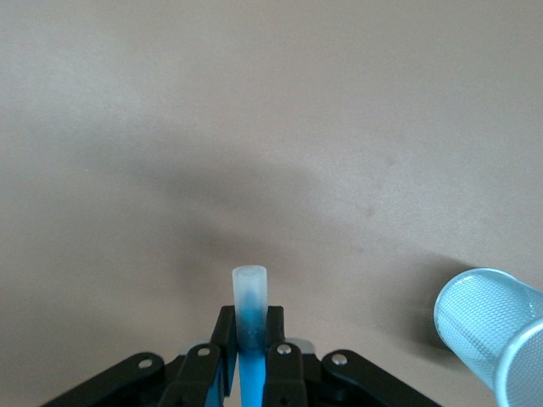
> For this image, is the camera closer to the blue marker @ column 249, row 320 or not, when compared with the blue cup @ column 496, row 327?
yes
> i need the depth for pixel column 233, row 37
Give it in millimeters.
284 mm
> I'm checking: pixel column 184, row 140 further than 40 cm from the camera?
no
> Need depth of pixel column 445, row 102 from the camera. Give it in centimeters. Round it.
27 cm
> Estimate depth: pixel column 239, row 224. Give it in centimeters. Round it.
29 cm
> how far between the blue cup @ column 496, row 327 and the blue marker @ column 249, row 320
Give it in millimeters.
165 mm
